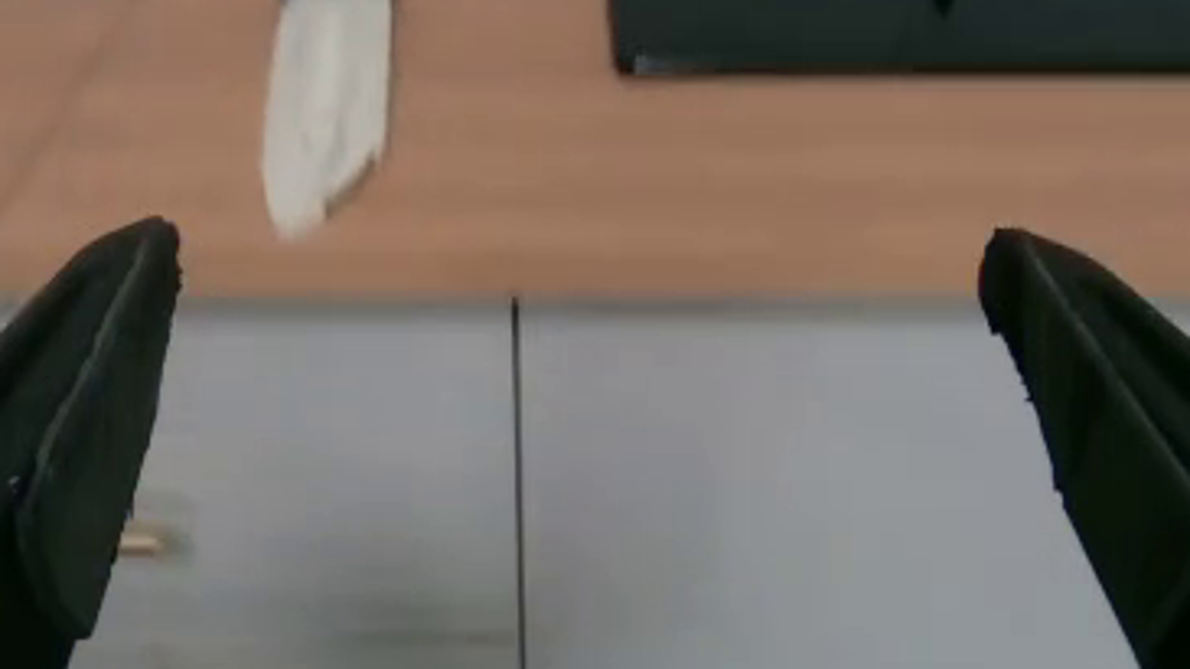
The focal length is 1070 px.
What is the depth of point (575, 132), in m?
0.35
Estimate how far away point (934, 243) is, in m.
0.32
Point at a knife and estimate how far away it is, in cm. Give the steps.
Pixel: (340, 66)
Edges: (276, 37), (393, 52)
Span in the image = sqrt((393 - 276)^2 + (52 - 37)^2) = 118 px
Physical span ≈ 4.2 cm
Distance = focal length * physical span / span in the image = 1070 * 4.2 / 118 = 38.1 cm
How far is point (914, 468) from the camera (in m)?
0.42
